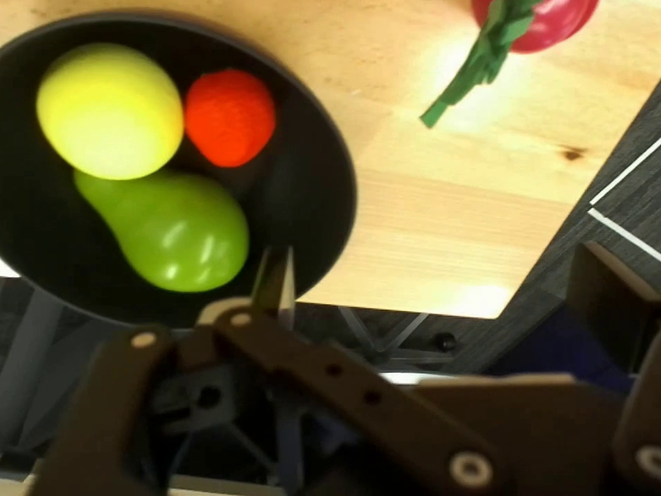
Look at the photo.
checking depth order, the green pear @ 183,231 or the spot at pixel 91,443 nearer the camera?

the spot at pixel 91,443

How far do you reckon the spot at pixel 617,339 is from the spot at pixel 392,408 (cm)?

8.4 centimetres

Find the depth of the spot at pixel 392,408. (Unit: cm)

7.8 centimetres

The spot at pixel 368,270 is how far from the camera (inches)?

14.5 inches

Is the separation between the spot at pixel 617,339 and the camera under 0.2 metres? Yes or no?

yes

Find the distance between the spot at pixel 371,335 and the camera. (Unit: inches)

64.0 inches

